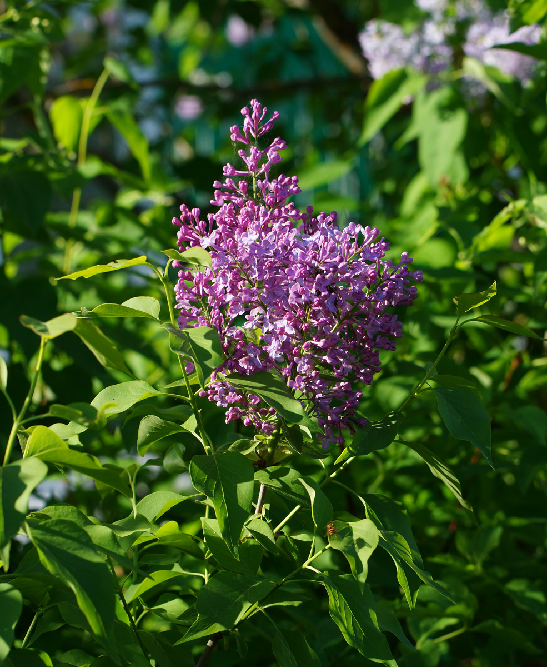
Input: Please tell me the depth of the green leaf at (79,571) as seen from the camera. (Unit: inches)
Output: 16.8
